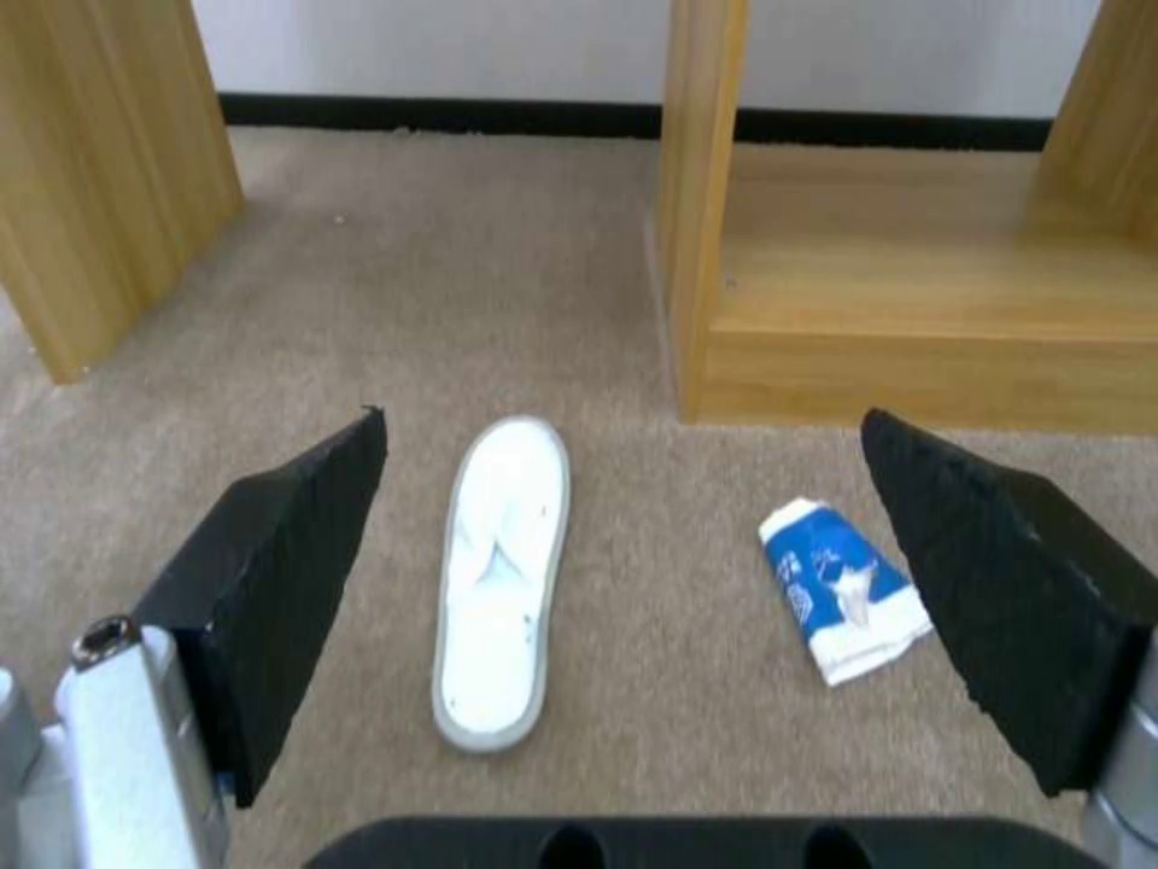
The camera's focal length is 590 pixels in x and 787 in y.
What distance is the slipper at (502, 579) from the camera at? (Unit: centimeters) 47.0 centimeters
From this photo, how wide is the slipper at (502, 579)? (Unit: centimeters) 9.2 centimeters
